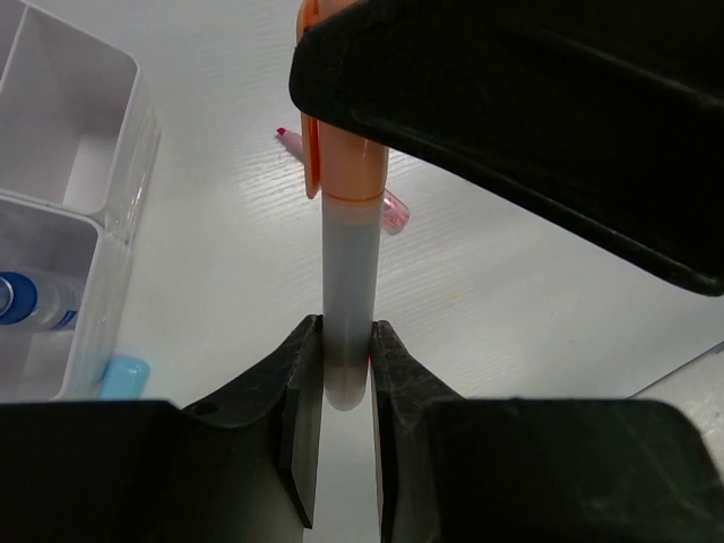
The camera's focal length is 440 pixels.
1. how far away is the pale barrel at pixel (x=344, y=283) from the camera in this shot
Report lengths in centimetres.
11.5 centimetres.
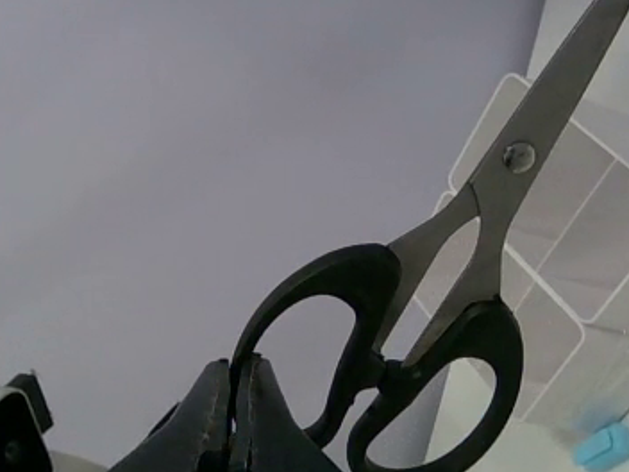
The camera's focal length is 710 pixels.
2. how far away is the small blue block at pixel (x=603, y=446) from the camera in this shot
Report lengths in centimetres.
48.9 centimetres.
